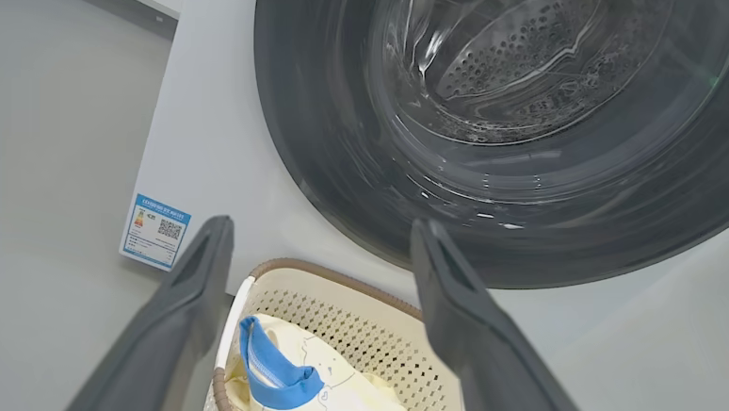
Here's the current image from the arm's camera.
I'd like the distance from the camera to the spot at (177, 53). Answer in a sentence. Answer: In camera coordinates, the spot at (177, 53) has a depth of 38.1 cm.
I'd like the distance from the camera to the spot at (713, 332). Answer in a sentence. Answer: In camera coordinates, the spot at (713, 332) has a depth of 128.0 cm.
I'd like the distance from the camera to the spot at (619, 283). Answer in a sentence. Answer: In camera coordinates, the spot at (619, 283) has a depth of 55.2 cm.
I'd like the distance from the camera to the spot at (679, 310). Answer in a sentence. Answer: In camera coordinates, the spot at (679, 310) has a depth of 127.4 cm.
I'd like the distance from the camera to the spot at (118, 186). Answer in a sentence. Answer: In camera coordinates, the spot at (118, 186) has a depth of 64.6 cm.
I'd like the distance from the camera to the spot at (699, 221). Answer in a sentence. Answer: In camera coordinates, the spot at (699, 221) has a depth of 43.9 cm.
